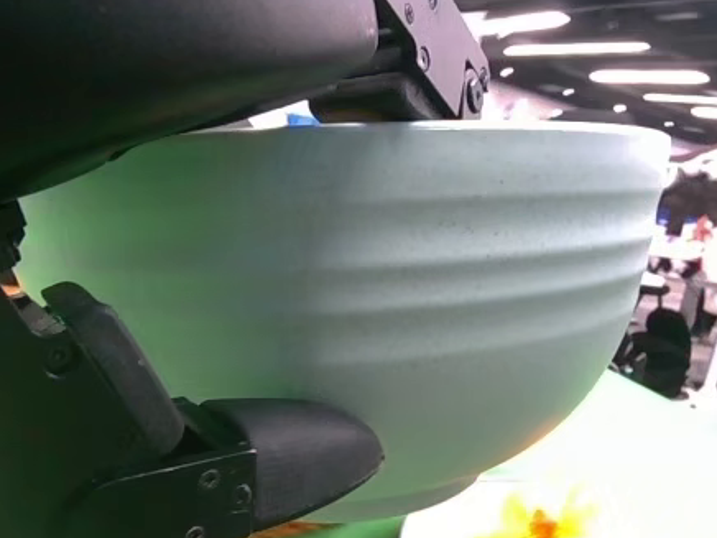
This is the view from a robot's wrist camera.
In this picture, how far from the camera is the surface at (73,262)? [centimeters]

10.2 cm.

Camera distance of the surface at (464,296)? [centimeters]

9.8 cm.

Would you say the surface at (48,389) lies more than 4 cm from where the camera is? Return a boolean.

True

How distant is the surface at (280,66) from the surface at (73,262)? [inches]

2.2 in.

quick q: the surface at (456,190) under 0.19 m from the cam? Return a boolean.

True

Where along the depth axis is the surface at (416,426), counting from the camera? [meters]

0.105 m.

